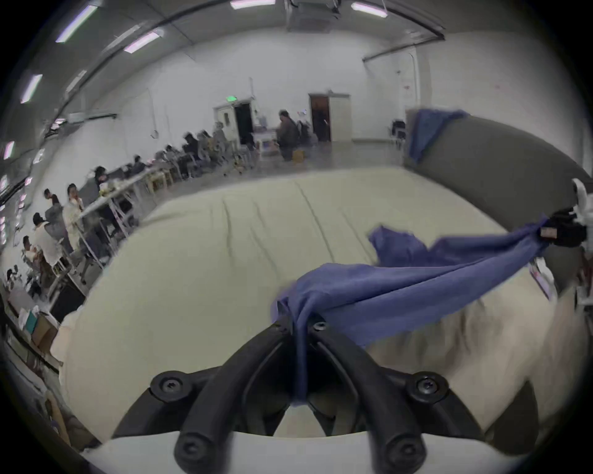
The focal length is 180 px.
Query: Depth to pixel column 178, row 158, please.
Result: 3.65 m
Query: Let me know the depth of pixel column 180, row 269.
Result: 0.49 m
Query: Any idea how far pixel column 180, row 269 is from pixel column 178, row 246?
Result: 0.16 m
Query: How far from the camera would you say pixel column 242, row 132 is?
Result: 5.60 m
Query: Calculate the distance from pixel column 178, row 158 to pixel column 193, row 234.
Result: 4.52 m
